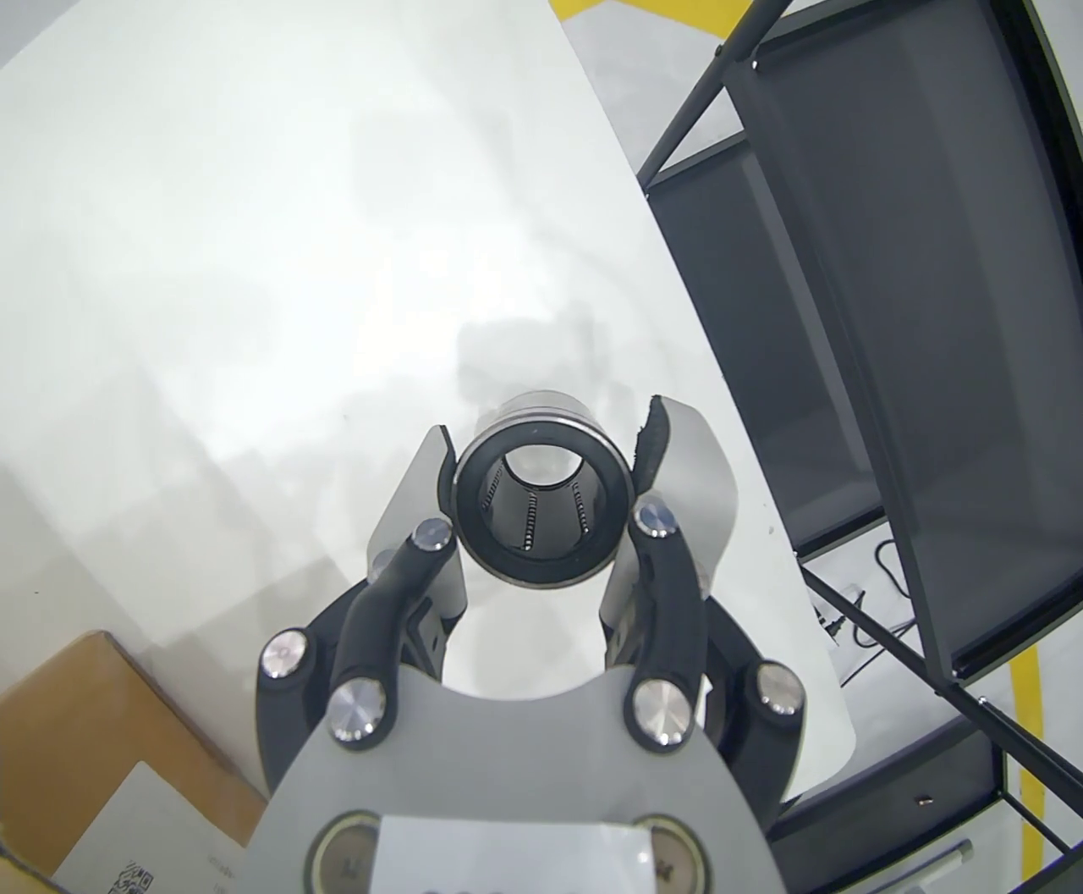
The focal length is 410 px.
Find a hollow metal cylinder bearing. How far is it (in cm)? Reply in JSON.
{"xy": [517, 504], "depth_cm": 13.6}
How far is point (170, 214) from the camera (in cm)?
16.0
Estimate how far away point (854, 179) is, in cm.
37.2
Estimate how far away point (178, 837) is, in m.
0.171
